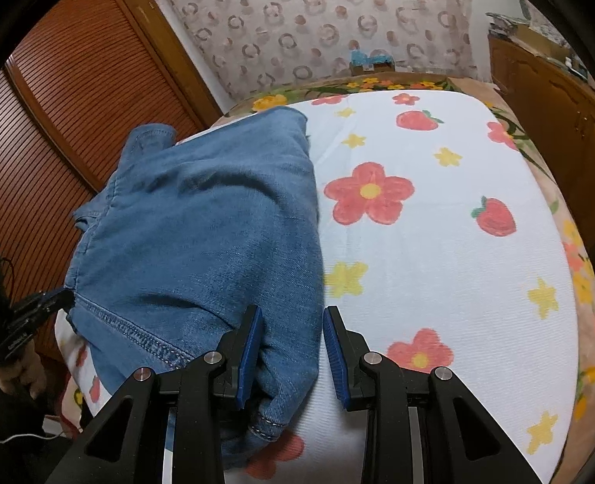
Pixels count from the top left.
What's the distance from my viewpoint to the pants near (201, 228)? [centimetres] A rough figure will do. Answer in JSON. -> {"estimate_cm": 16}
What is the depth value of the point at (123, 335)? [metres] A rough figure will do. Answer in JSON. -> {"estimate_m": 0.12}
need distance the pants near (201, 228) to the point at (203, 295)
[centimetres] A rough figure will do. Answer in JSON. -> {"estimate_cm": 5}
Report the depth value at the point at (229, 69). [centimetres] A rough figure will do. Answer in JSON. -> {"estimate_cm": 159}
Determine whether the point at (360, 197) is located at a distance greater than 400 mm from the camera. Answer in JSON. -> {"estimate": false}
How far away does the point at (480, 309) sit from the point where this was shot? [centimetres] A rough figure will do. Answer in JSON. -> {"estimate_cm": 9}
